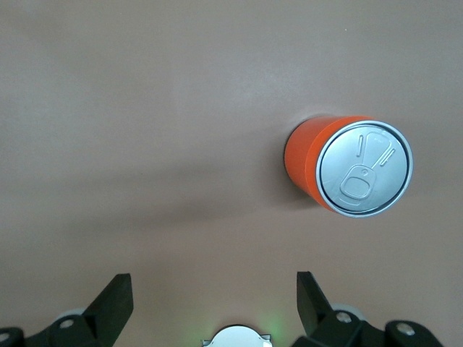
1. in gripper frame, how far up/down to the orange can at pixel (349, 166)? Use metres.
Shift 0.038 metres up.
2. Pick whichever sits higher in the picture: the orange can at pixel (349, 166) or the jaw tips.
The orange can at pixel (349, 166) is higher in the picture.
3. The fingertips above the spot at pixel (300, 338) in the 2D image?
Yes.
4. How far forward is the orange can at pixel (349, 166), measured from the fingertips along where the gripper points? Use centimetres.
About 30.4 centimetres.
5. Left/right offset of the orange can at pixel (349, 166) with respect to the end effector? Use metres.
Probably 0.206 metres right.
